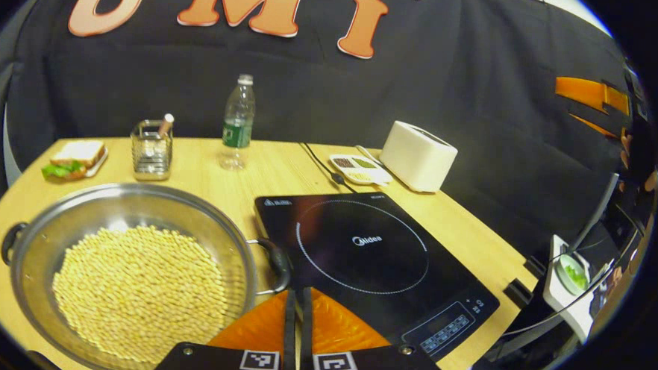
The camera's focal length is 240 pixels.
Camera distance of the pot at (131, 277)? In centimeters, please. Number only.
17.6
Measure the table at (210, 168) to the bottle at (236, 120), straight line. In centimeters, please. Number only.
13.3
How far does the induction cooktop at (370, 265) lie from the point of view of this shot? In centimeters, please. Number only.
27.5
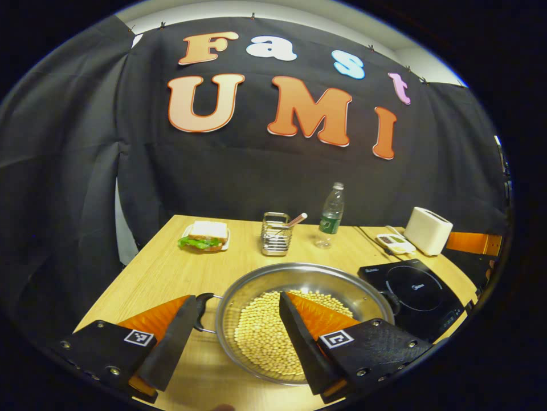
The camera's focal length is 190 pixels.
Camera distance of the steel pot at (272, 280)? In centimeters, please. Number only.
30.7
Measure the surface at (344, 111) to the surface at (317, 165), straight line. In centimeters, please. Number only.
31.9
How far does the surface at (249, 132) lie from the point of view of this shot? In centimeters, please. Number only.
65.7
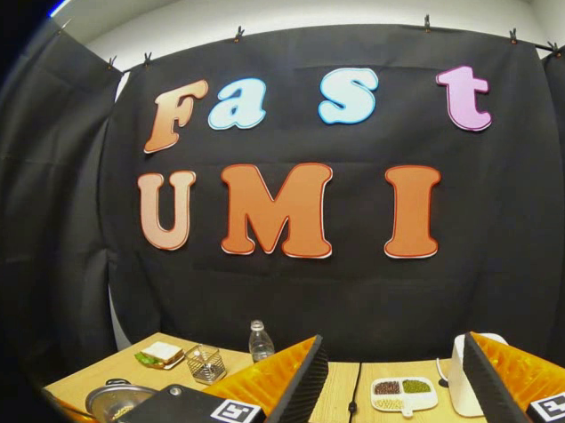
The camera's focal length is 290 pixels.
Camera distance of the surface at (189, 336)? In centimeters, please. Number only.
99.5
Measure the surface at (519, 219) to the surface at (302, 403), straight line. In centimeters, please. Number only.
94.2
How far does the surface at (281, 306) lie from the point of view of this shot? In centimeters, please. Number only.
89.4
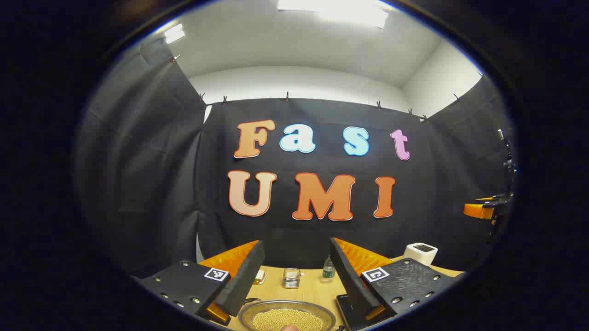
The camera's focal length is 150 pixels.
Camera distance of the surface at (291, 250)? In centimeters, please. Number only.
77.8
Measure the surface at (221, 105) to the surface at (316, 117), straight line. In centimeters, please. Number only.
79.6
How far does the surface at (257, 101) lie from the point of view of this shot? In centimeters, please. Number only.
102.1
